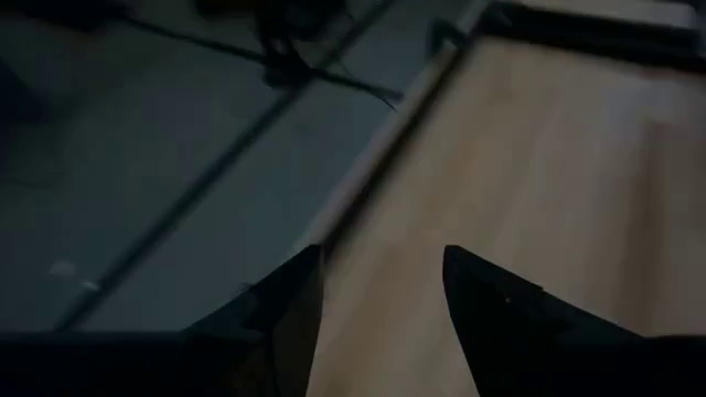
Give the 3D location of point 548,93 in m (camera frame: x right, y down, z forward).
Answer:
(0.261, -0.147, 0.479)

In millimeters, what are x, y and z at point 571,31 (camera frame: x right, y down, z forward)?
(326, -257, 533)

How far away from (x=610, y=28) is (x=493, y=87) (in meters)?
0.215

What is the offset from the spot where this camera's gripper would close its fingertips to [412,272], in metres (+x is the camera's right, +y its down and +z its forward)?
(0.045, 0.050, 0.240)

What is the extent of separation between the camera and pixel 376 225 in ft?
1.265

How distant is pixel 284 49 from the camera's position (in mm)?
2000

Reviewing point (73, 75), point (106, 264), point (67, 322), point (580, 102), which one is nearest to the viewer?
point (580, 102)

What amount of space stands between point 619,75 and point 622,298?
33.4cm

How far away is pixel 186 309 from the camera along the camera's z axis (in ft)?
4.178

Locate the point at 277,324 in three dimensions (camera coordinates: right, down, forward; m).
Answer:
(-0.013, 0.021, 0.060)

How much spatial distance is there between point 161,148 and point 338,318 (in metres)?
1.791

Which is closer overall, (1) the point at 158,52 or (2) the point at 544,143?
(2) the point at 544,143

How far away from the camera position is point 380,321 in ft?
1.066

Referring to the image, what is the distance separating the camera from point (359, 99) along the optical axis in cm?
185.4

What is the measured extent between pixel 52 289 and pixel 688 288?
183.2cm

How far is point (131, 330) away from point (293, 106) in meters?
1.235

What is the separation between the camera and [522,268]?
340mm

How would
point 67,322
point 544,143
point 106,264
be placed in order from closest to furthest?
point 544,143
point 67,322
point 106,264

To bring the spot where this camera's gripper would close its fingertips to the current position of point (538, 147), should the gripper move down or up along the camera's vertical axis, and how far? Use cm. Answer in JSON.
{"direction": "up", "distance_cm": 8.4}

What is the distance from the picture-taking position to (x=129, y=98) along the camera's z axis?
207.9 cm

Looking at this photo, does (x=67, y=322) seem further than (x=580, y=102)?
Yes

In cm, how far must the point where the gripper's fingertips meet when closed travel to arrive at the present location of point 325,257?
25.9

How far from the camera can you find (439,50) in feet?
1.793

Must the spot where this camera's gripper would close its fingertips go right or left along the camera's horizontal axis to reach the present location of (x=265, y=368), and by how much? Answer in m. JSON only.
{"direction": "left", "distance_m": 0.024}

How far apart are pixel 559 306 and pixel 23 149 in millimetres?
2584

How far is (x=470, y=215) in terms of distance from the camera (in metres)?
0.380

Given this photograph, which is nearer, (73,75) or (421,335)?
(421,335)
